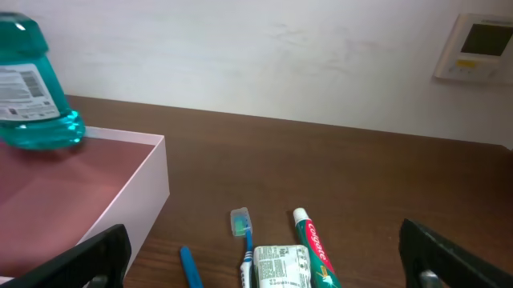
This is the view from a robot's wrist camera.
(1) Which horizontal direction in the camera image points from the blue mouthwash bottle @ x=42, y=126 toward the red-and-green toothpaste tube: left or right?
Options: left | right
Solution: right
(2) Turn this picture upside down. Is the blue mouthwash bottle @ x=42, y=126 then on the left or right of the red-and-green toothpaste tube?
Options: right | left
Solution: right
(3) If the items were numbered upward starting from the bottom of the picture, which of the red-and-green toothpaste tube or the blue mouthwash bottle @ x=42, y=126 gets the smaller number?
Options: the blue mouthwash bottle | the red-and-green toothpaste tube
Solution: the red-and-green toothpaste tube
